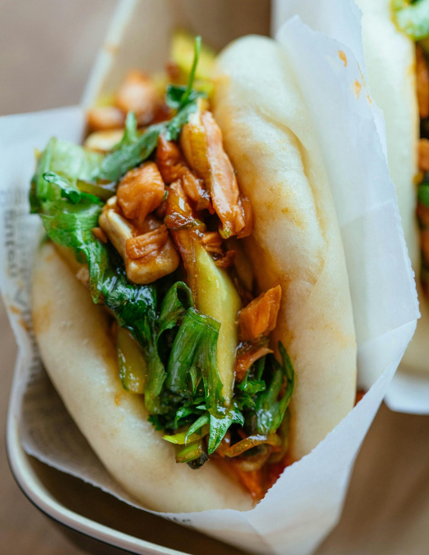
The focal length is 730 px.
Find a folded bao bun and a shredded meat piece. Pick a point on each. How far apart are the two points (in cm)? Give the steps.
Folded bao bun: pixel (276, 260), depth ≈ 17.0 cm
Shredded meat piece: pixel (213, 168), depth ≈ 17.4 cm
Difference across the image ≈ 2.6 cm
Depth difference = 17.4 - 17.0 = 0.4 cm
Distance = √(difference across the image² + depth difference²) = √(2.6² + 0.4²) = 2.6 cm
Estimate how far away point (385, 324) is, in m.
0.170
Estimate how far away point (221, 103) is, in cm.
18.8
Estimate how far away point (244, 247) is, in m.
0.178
